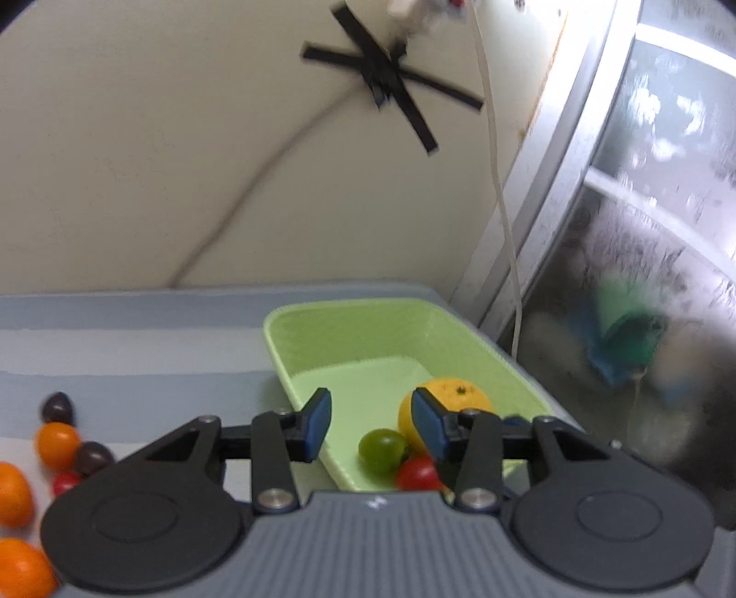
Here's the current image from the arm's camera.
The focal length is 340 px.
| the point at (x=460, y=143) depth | 15.1 in |
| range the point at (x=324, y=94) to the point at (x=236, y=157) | 4.0 in |
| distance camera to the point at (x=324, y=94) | 10.8 in |
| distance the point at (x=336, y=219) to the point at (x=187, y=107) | 8.0 in |
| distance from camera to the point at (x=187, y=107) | 8.7 in |
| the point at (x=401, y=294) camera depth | 17.5 in |
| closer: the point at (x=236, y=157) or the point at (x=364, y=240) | the point at (x=236, y=157) |
